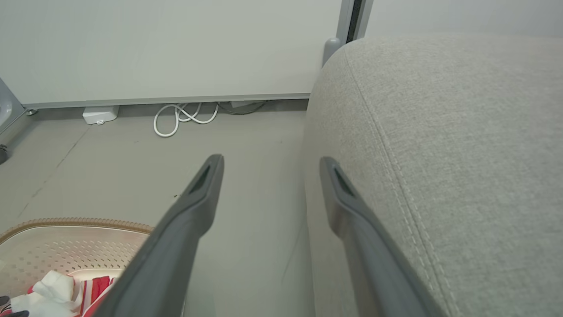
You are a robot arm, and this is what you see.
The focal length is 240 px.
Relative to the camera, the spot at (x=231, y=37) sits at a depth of 581 millimeters.
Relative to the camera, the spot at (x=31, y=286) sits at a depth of 356 millimeters.
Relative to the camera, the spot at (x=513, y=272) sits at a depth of 118 millimeters.
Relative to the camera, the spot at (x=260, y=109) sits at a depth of 788 millimeters.
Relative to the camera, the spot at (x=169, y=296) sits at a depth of 61 millimeters.
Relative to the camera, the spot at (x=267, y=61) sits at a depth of 635 millimeters.
